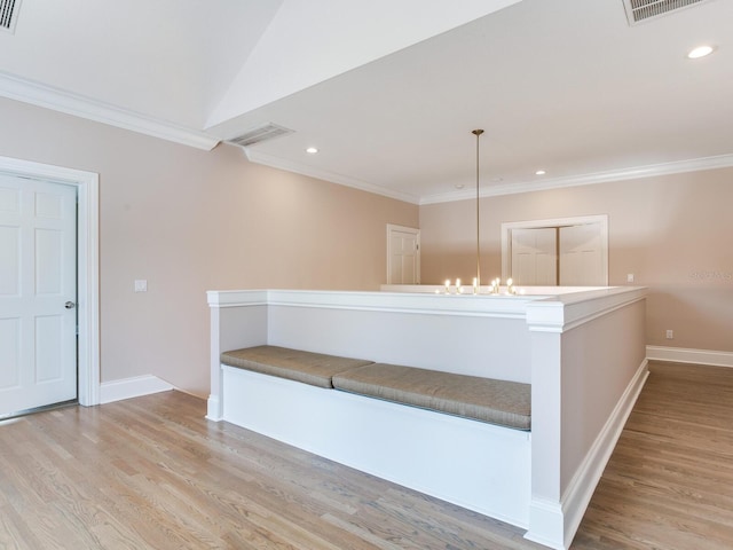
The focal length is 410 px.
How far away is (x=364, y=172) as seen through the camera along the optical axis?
6141mm

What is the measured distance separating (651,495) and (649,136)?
152 inches

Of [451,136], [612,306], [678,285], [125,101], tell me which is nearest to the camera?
[612,306]

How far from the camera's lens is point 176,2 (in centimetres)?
321

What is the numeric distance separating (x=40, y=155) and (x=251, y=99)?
181cm

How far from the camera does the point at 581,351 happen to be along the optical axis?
2.11m

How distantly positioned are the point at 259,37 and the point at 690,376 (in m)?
5.87

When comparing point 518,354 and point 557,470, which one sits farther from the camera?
point 518,354

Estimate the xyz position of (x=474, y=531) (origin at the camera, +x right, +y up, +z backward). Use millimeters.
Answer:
(494, -1168, -1875)

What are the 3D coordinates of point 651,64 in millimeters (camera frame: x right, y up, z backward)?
(2044, 1509, -2951)

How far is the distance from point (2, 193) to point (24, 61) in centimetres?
105

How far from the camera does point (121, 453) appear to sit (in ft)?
8.82

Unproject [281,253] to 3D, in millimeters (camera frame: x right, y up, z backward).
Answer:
(-1144, 284, -5512)

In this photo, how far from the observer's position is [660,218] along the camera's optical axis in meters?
5.68

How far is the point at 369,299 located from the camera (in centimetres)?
300

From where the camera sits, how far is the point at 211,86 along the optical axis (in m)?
3.97

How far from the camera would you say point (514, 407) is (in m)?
1.93

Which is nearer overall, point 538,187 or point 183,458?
point 183,458

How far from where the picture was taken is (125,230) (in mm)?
3932

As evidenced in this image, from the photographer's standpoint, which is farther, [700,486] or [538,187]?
[538,187]

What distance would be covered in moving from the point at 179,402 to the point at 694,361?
635 cm

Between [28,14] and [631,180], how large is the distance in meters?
6.89

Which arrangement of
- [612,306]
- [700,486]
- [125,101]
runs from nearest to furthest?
[700,486] < [612,306] < [125,101]
